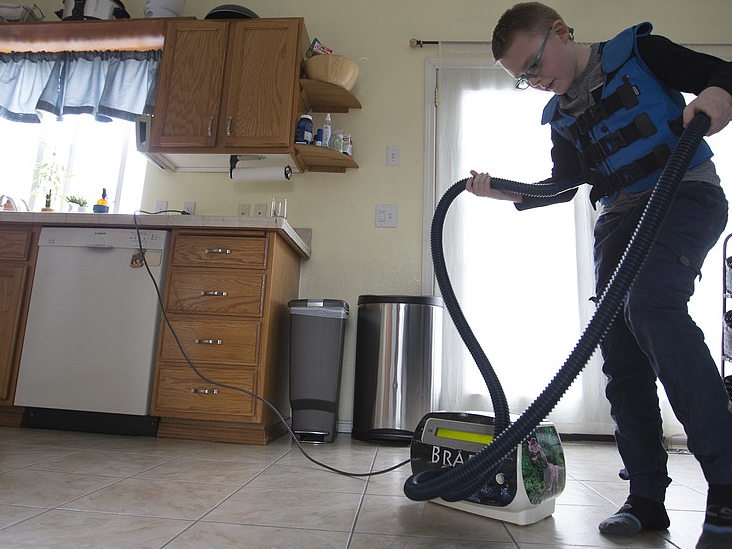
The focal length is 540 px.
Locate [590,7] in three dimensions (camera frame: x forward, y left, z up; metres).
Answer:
(2.98, -1.27, 1.52)

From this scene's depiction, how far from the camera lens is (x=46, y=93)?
296cm

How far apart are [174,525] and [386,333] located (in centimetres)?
151

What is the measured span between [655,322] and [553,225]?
1.88m

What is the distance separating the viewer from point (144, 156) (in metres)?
3.08

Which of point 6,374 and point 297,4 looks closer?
point 6,374

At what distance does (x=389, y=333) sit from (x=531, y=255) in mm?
896

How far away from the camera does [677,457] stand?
93.8 inches

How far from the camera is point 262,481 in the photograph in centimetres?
150

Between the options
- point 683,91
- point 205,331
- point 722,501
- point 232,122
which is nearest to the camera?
point 722,501

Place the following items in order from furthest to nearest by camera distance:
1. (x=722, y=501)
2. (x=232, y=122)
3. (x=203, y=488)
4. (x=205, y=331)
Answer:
(x=232, y=122) > (x=205, y=331) > (x=203, y=488) > (x=722, y=501)

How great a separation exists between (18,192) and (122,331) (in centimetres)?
157

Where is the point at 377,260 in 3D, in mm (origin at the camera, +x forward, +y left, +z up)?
(2836, -60, 78)

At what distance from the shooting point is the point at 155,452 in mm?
1882

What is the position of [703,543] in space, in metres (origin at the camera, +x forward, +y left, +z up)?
(0.92, -0.56, -0.44)

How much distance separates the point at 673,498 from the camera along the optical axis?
1495 millimetres

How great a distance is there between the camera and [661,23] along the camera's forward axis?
9.73ft

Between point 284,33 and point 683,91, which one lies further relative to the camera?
point 284,33

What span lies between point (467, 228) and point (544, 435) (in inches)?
64.2

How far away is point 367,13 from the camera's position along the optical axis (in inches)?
120

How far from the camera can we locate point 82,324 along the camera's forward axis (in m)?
2.28

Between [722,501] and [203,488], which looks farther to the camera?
[203,488]

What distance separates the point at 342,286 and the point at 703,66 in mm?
1993
